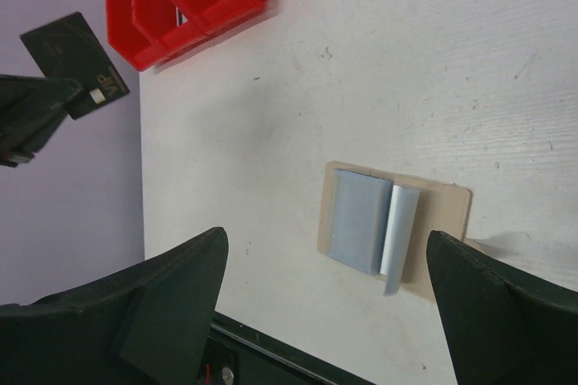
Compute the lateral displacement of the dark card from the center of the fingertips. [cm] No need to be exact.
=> 24 cm left
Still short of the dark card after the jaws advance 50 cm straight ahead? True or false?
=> False
